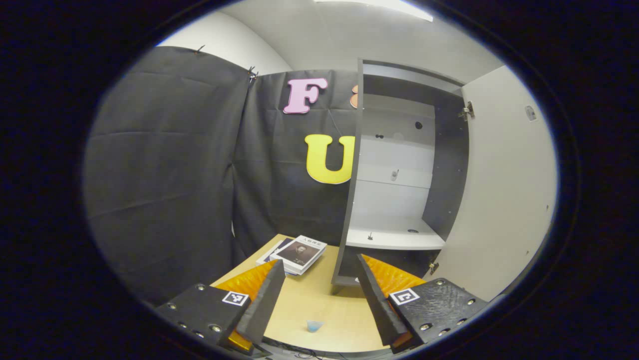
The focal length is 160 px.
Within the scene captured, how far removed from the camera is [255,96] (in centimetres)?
96.9

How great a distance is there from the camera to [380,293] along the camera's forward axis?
0.073m

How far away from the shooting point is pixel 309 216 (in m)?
1.005

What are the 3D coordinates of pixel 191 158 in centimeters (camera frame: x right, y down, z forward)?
(-81.4, -17.9, 78.1)

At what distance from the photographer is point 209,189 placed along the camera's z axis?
3.062 feet

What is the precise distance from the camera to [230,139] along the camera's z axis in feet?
3.416

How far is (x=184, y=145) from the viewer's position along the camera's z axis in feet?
2.348

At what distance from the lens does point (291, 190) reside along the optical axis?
3.310ft

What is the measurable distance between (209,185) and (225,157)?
26.6 centimetres

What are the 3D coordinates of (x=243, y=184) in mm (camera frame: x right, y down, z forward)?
(-524, 8, 1049)

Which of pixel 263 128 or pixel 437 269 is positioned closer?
pixel 437 269

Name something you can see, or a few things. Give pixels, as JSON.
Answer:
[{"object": "small tube", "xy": [313, 325]}]

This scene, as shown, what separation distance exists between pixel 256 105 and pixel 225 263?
1.448 m

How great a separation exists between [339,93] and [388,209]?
2.807 ft

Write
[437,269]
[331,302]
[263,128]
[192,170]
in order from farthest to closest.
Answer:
[263,128] → [192,170] → [331,302] → [437,269]

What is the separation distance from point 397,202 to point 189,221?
1219mm

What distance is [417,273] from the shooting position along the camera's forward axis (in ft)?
1.442
